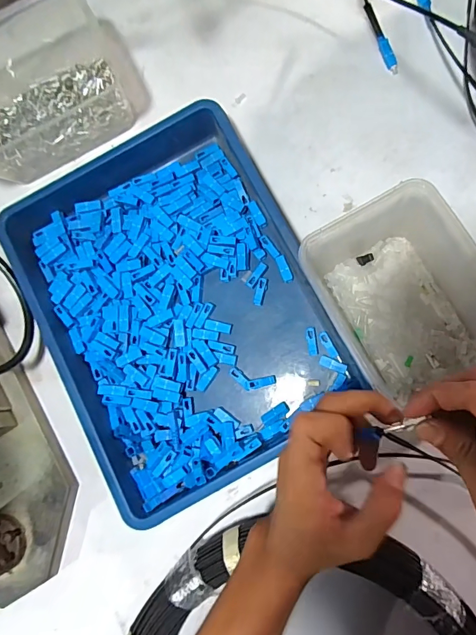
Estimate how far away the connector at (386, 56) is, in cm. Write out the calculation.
Edges: (379, 36), (395, 73)
True span ~ 3.9 cm
Apparent span = sqrt((395 - 379)**2 + (73 - 36)**2) = 40 px
Focal length ~ 420 px
Distance = focal length * true span / apparent span = 420 * 3.9 / 40 = 41.0 cm
